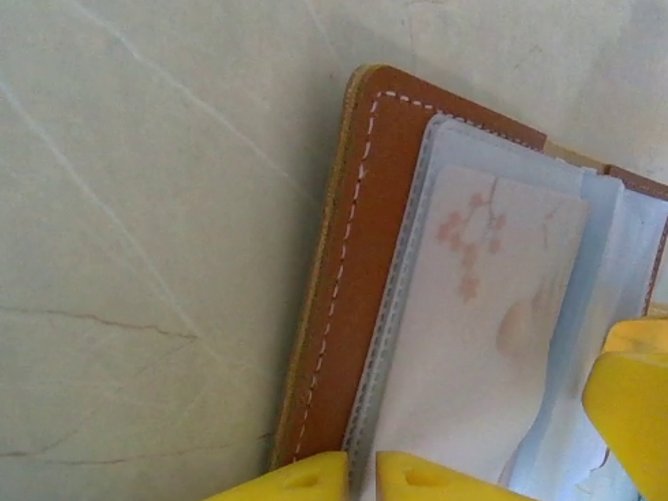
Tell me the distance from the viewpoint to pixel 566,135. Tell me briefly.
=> Looks like 0.134m.
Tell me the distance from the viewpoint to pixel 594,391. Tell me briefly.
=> Looks like 0.120m.
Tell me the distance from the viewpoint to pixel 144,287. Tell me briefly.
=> Looks like 0.068m.
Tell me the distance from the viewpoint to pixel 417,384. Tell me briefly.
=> Looks like 0.097m.
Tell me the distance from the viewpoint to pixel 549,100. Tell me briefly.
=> Looks like 0.125m.
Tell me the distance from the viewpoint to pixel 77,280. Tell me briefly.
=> Looks like 0.062m.
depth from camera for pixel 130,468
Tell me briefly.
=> Maybe 0.071m.
